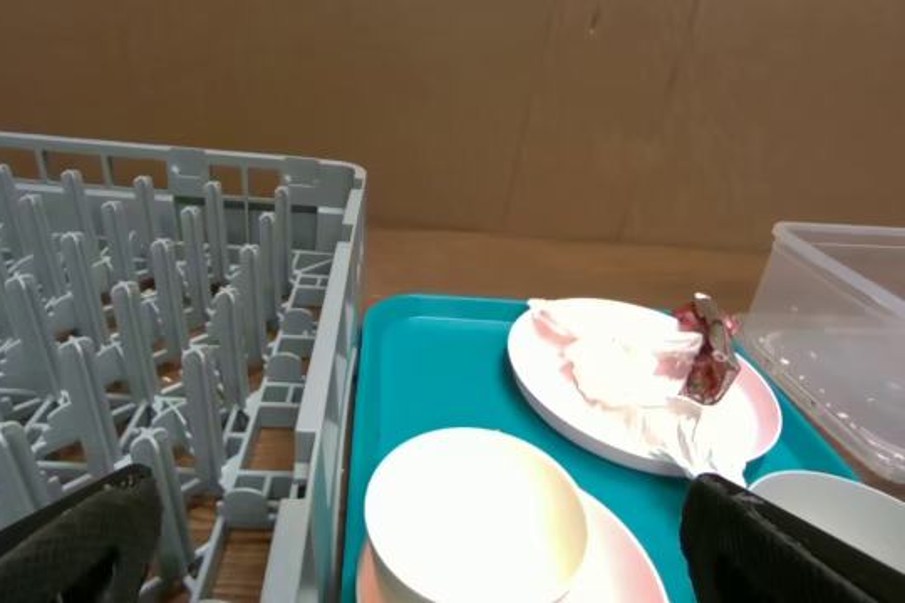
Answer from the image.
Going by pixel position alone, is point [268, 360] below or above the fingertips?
above

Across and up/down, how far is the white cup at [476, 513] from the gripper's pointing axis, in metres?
0.019 metres right, then 0.075 metres down

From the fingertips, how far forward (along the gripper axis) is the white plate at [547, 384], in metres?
0.244 metres

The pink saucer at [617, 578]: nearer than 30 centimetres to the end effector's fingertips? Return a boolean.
true

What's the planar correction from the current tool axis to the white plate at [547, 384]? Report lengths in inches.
3.4 inches right, then 5.7 inches down

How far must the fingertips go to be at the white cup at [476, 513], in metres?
0.102 metres

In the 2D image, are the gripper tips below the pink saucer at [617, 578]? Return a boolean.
false

